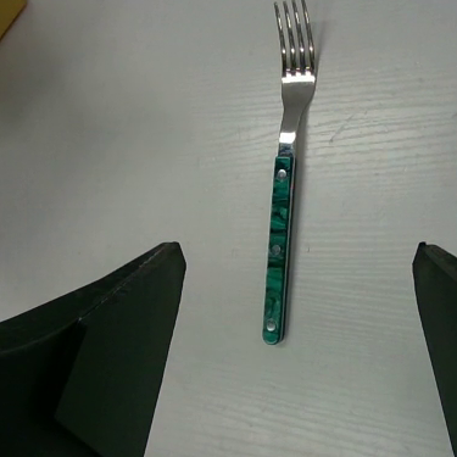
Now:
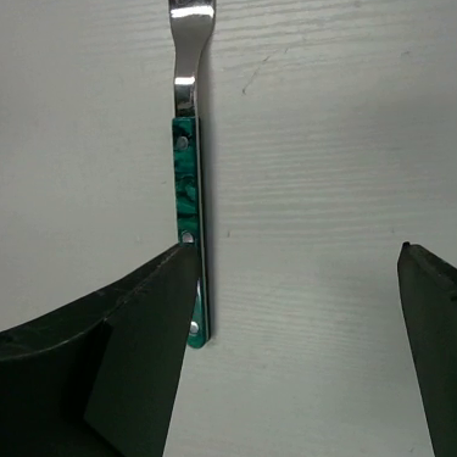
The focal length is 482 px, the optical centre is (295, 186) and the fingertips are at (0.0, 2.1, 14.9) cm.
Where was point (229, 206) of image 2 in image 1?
[311, 227]
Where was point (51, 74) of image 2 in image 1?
[185, 127]
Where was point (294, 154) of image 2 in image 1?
[366, 187]
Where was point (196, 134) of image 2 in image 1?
[292, 169]
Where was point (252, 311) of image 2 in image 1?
[322, 314]
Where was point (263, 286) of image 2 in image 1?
[332, 294]
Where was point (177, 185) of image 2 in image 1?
[273, 207]
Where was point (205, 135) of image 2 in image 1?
[298, 172]
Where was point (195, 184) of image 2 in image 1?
[287, 207]
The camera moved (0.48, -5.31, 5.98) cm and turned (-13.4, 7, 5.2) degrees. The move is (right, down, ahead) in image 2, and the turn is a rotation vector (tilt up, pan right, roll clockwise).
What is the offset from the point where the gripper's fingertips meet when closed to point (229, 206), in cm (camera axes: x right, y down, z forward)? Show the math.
In image 1: (311, 227)
Lens distortion: small
Without the rotation = (311, 227) rotated by (13.4, -7, -5.2) degrees = (250, 115)
Parallax in y = 115 - 206 = -91 px
Pixels from centre = 115 - 186 = -71 px
Depth = (focal length * move down - pixels from centre * move ahead) / parallax = (482 * (-5.31) - (-71) * 5.98) / (-91) = (-2559.42 - (-424.58)) / (-91) = -2134.84 / (-91) = 23.5 cm
Right of the camera = (x - centre x) * depth / focal length = (229 - 295) * 23.5 / 482 = -3.2 cm
Down from the camera = (y - centre y) * depth / focal length = (206 - 186) * 23.5 / 482 = 1.0 cm
Offset = (right, down, depth) - fingertips = (-3.2, 1.0, 23.5) - (0.0, 2.1, 14.9) = (-3.2, -1.1, 8.6) cm
Is that point where the fingertips would close? no
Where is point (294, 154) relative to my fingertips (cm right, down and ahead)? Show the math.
In image 1: (366, 187)
Lens distortion: small
Without the rotation = (366, 187) rotated by (13.4, -7, -5.2) degrees = (302, 69)
Parallax in y = 69 - 154 = -85 px
Pixels from centre = 69 - 186 = -117 px
Depth = (focal length * move down - pixels from centre * move ahead) / parallax = (482 * (-5.31) - (-117) * 5.98) / (-85) = (-2559.42 - (-699.66)) / (-85) = -1859.76 / (-85) = 21.9 cm
Right of the camera = (x - centre x) * depth / focal length = (294 - 295) * 21.9 / 482 = 0.0 cm
Down from the camera = (y - centre y) * depth / focal length = (154 - 186) * 21.9 / 482 = -1.5 cm
Offset = (right, down, depth) - fingertips = (0.0, -1.5, 21.9) - (0.0, 2.1, 14.9) = (0.0, -3.6, 7.0) cm
Is that point where the fingertips would close? no
